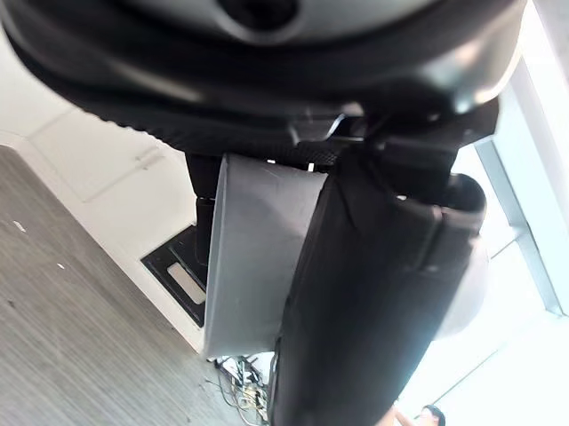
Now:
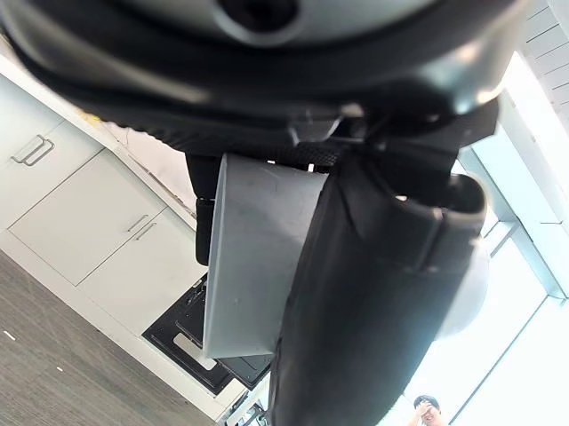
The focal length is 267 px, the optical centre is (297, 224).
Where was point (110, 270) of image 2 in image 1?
[118, 195]
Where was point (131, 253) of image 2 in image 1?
[138, 183]
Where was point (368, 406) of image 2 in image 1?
on the gripper
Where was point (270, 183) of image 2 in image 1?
moved
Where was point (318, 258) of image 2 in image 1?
on the gripper
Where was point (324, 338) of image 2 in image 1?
on the gripper
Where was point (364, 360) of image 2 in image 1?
on the gripper
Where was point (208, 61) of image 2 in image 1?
on the gripper
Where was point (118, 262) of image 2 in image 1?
[126, 189]
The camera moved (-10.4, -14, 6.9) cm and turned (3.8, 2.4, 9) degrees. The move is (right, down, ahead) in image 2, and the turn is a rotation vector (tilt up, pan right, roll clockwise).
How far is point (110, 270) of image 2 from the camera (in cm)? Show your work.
Match in image 1: (118, 195)
Lens distortion: small
With the camera's turn undone = (118, 195) rotated by (-3.8, -2.4, -9) degrees = (101, 242)
Shift in y = 242 − 270 = -28 px
Pixels from centre = 242 − 224 = 18 px
Depth = (focal length × move down − pixels from centre × move ahead) ÷ shift = (267 × (-14) − 18 × 6.9) ÷ (-28) = (-3738 − 124.2) ÷ (-28) = -3862.2 ÷ (-28) = 137.9 cm
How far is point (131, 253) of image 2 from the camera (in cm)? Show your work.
Match in image 1: (138, 183)
Lens distortion: small
With the camera's turn undone = (138, 183) rotated by (-3.8, -2.4, -9) degrees = (120, 227)
Shift in y = 227 − 253 = -26 px
Pixels from centre = 227 − 224 = 3 px
Depth = (focal length × move down − pixels from centre × move ahead) ÷ shift = (267 × (-14) − 3 × 6.9) ÷ (-26) = (-3738 − 20.7) ÷ (-26) = -3758.7 ÷ (-26) = 144.6 cm
